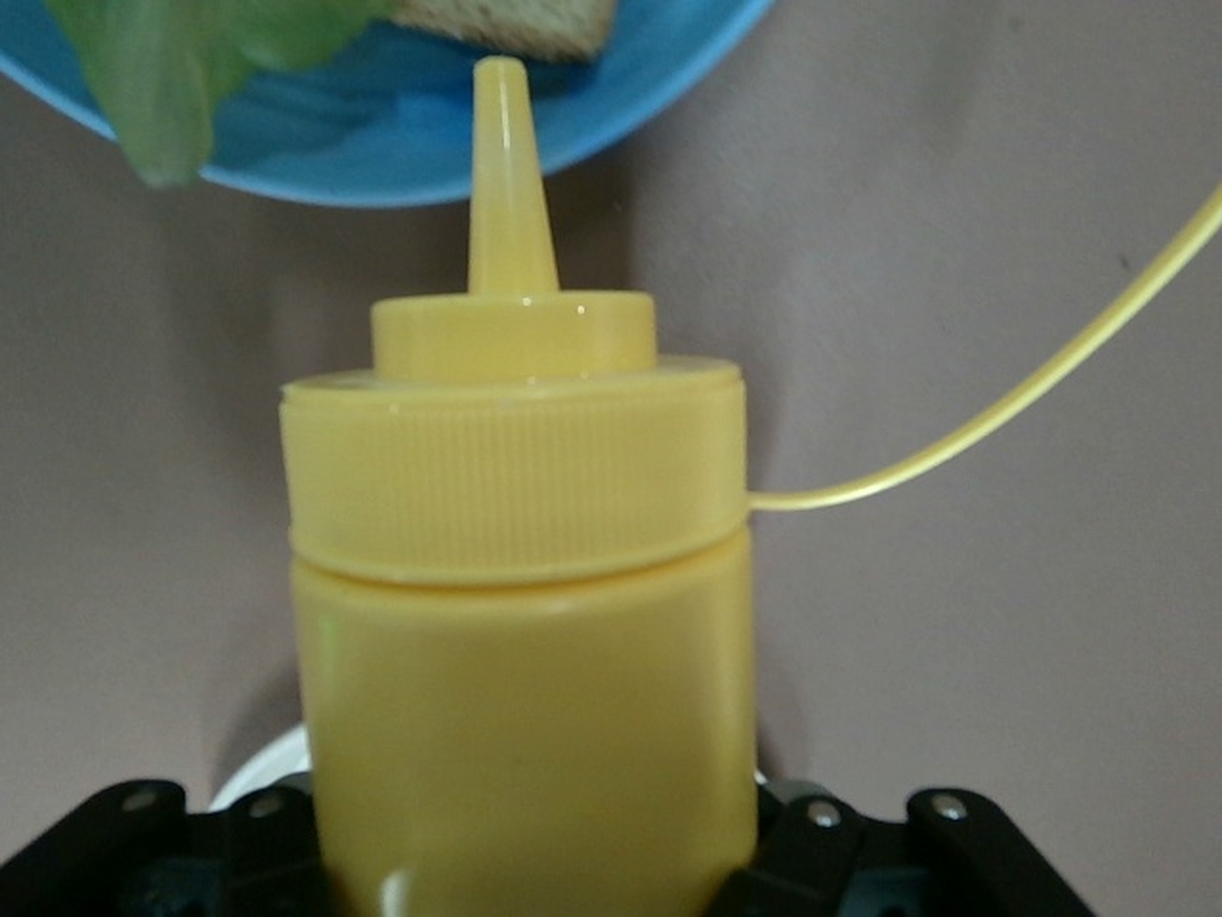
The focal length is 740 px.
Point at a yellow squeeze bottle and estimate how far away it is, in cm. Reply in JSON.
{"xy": [520, 495], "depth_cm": 7.1}
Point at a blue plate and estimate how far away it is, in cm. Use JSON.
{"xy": [367, 128], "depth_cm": 15.4}
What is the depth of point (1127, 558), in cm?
22.0
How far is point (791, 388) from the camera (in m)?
0.194
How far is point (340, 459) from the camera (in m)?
0.074
